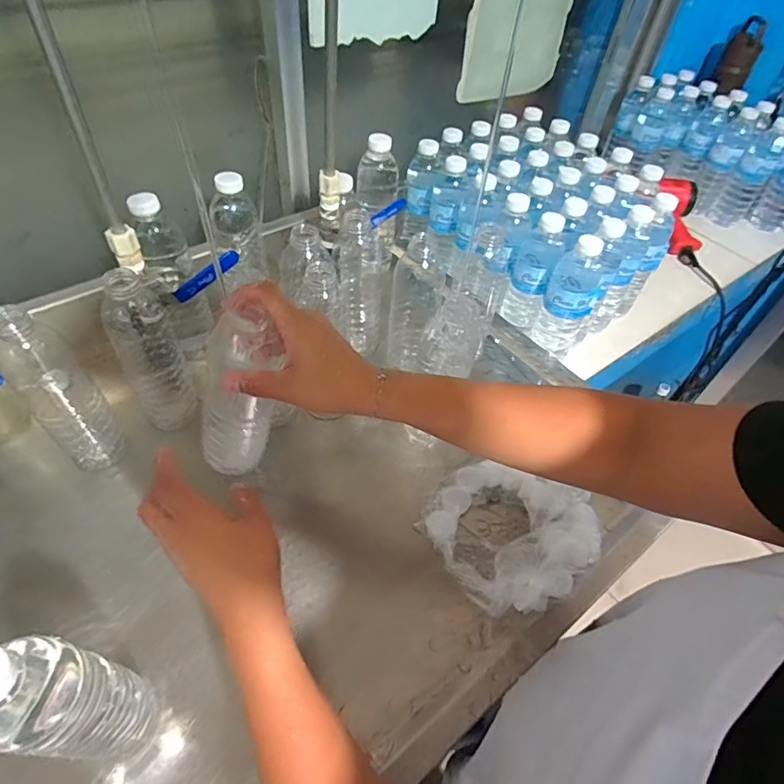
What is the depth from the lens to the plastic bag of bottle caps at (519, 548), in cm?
52.3
